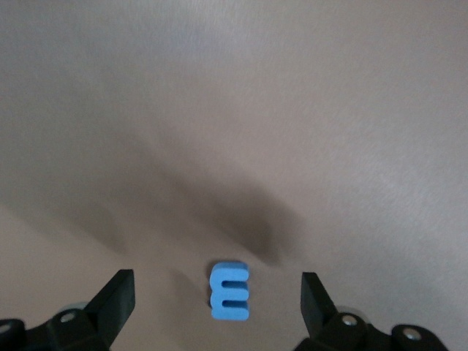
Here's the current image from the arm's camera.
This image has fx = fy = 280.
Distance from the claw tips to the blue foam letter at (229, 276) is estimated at 0.010 metres.
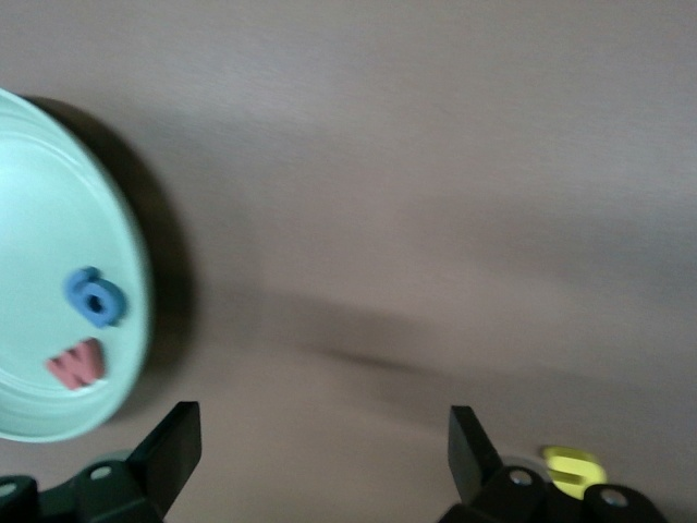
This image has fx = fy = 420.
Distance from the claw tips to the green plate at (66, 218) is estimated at 0.185 metres.
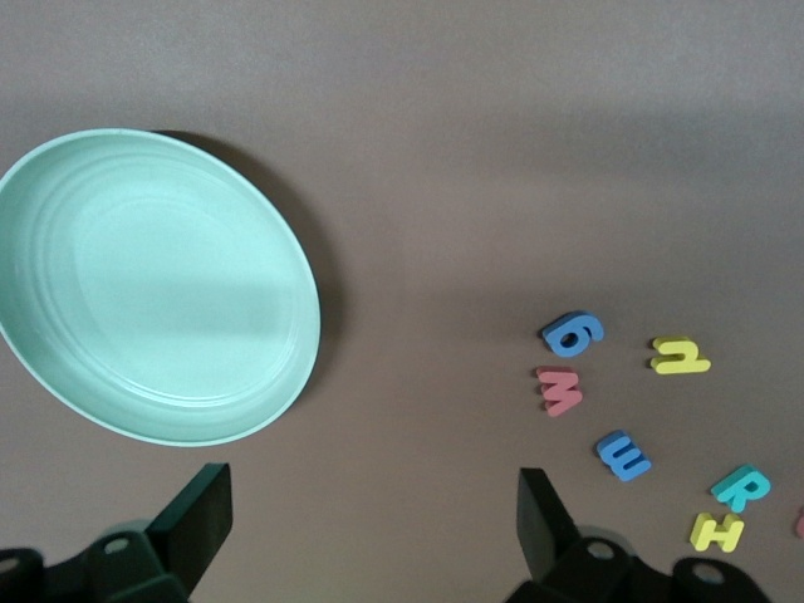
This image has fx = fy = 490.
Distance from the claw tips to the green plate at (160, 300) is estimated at 0.213 metres.
